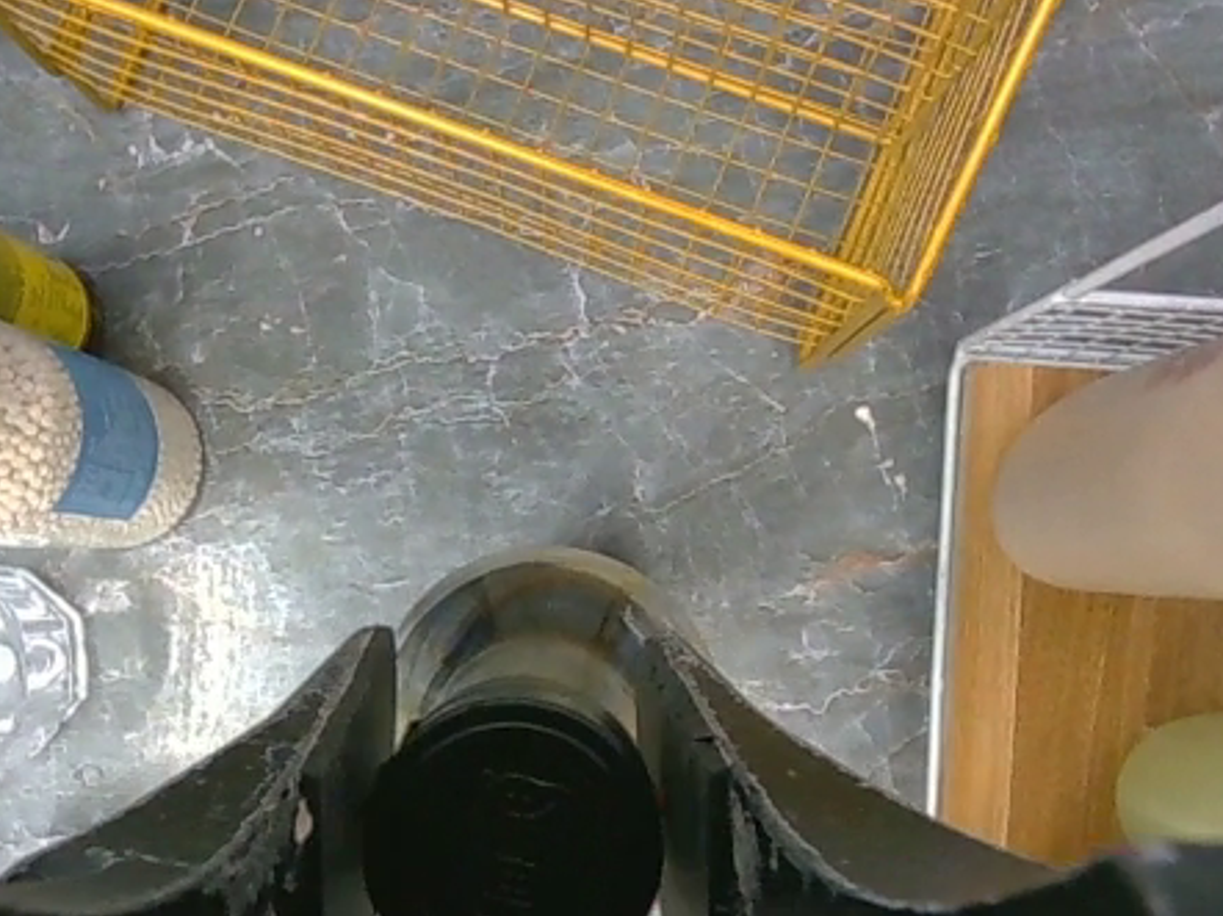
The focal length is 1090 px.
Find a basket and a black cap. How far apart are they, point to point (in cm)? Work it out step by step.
Basket: pixel (720, 81), depth ~ 36.2 cm
Black cap: pixel (513, 812), depth ~ 10.9 cm
Difference in the image plane ~ 18.9 cm
Depth difference = 36.2 - 10.9 = 25.3 cm
Total distance = sqrt(difference in the image plane**2 + depth difference**2) = sqrt(18.9**2 + 25.3**2) = 31.6 cm
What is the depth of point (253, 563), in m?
0.365
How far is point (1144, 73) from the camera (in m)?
0.356
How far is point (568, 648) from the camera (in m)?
0.139
